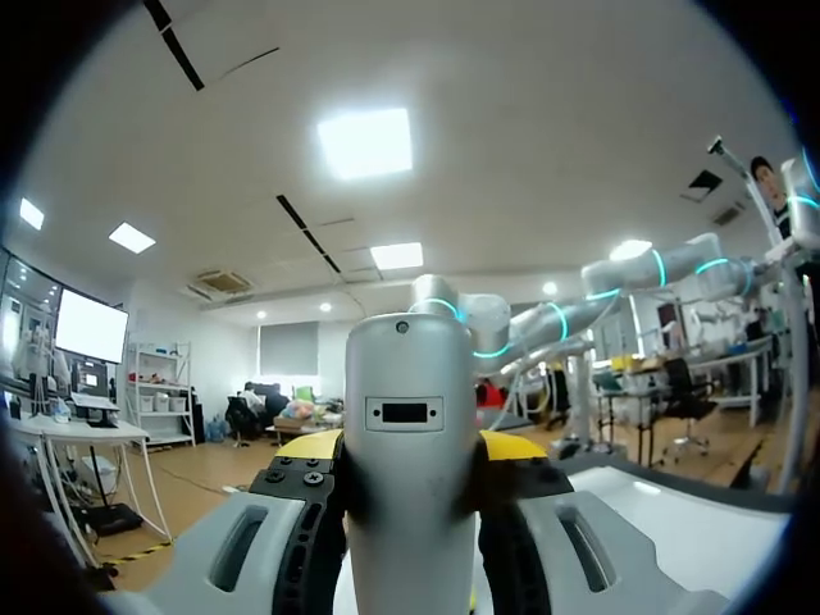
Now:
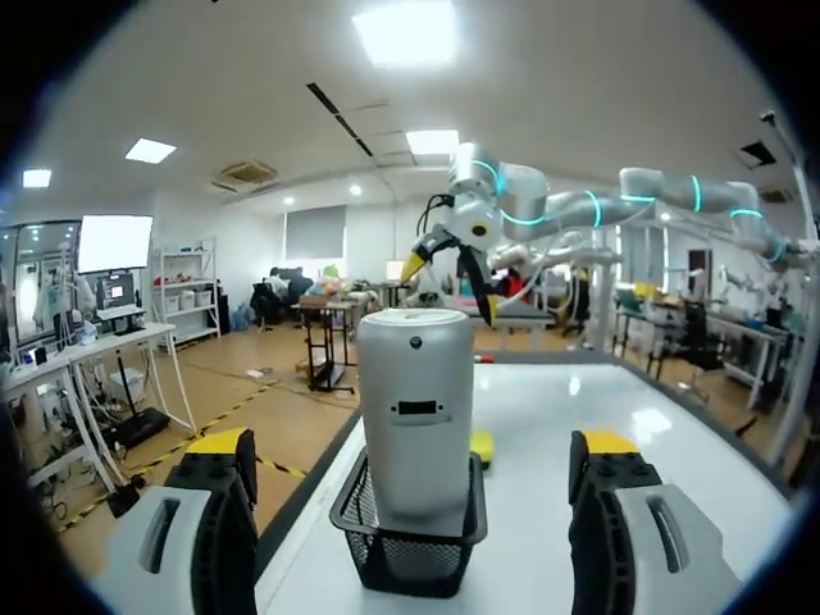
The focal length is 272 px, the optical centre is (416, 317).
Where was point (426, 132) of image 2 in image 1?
[390, 247]
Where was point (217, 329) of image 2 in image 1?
[191, 438]
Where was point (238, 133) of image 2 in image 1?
[213, 241]
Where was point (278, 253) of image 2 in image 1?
[252, 367]
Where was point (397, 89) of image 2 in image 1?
[361, 203]
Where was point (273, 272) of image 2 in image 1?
[247, 386]
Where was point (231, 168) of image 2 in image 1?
[206, 274]
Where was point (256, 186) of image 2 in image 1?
[230, 296]
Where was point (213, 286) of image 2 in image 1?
[187, 393]
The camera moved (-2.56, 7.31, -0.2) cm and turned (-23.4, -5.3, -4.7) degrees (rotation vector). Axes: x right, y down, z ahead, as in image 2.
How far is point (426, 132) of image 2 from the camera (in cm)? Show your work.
Match in image 1: (390, 247)
Lens distortion: too large to triangulate
Depth by eye ≈ 252.1 cm
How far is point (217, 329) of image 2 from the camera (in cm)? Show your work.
Match in image 1: (191, 438)
Lens distortion: too large to triangulate
Depth by eye ≈ 374.1 cm
